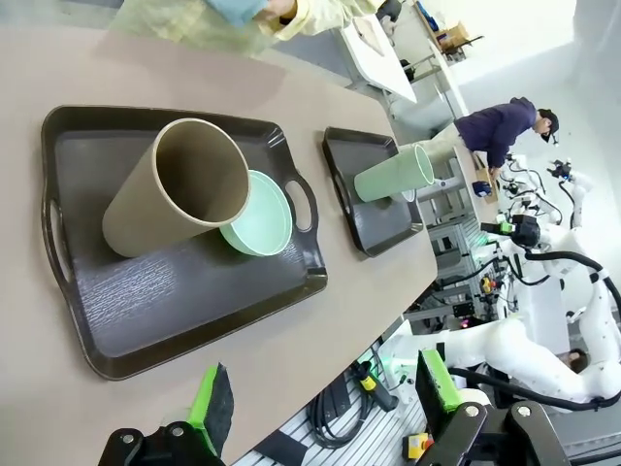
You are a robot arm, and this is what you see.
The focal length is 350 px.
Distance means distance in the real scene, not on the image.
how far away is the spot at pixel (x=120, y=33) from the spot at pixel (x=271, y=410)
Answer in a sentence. The distance separating the spot at pixel (x=271, y=410) and the spot at pixel (x=120, y=33) is roughly 56.9 centimetres.
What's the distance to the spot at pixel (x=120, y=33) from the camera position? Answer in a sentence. Looking through the camera, the spot at pixel (x=120, y=33) is about 38.7 centimetres away.
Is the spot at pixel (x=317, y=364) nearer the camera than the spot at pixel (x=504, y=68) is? Yes.
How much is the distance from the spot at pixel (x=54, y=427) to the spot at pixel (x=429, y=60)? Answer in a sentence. Measured point to point, the spot at pixel (x=54, y=427) and the spot at pixel (x=429, y=60) are 441.0 centimetres apart.
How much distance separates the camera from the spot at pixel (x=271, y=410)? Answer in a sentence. The z-distance from the camera to the spot at pixel (x=271, y=410) is 44.0 centimetres.
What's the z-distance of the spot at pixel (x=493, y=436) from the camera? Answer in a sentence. The spot at pixel (x=493, y=436) appears at a camera distance of 8.3 centimetres.
